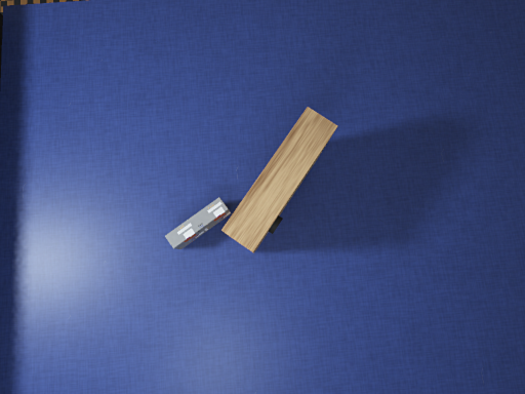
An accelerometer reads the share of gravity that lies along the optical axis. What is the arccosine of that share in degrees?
10°.
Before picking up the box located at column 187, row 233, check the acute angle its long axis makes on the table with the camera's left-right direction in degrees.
36°.
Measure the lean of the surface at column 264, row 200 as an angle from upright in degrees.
90°.
